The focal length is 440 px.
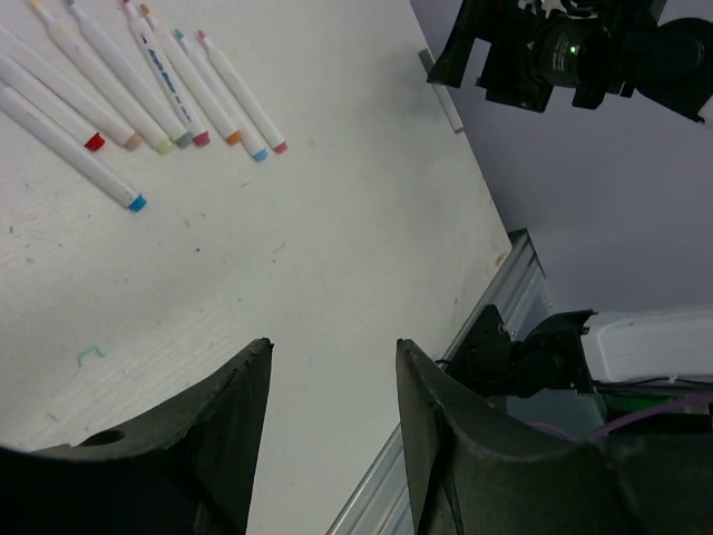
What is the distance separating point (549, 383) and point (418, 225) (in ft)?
0.737

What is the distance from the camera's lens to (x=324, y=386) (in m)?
0.380

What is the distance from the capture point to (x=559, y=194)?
66.6cm

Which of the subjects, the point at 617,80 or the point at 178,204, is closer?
the point at 178,204

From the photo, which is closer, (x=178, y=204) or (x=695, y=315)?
(x=178, y=204)

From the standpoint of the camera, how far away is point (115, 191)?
275 mm

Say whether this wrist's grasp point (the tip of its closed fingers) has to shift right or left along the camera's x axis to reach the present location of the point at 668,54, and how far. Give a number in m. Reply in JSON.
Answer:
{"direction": "right", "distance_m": 0.233}

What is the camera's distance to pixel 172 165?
311 millimetres

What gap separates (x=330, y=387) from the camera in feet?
1.259

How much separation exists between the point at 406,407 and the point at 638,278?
27.22 inches

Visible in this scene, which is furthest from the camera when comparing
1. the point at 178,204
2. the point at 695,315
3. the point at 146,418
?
the point at 695,315

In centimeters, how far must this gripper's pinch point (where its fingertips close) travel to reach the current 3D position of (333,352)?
25.1

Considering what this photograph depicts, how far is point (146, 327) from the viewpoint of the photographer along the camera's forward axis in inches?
11.06

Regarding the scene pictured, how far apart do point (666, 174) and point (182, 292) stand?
61.8 cm

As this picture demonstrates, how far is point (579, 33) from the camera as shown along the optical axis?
1.174 feet

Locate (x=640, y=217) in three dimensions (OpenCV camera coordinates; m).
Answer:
(0.401, -0.077, 0.624)

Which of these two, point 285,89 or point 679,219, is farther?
point 679,219

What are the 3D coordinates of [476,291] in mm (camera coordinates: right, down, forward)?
(154, 28, 592)

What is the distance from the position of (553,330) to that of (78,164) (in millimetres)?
434

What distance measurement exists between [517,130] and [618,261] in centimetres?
25.8

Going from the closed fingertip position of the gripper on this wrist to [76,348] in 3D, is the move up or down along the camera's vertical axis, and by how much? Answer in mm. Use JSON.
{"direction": "down", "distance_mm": 21}

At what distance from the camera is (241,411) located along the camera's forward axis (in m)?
0.100

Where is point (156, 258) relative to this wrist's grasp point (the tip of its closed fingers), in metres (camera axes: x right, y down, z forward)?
(-0.132, -0.033, 0.144)

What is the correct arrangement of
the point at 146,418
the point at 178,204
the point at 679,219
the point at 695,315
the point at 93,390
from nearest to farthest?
1. the point at 146,418
2. the point at 93,390
3. the point at 178,204
4. the point at 695,315
5. the point at 679,219

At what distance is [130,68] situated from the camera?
0.951ft

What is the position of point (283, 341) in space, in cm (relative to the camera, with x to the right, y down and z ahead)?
(-6.5, 5.8, 35.6)

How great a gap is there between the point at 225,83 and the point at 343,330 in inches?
9.32
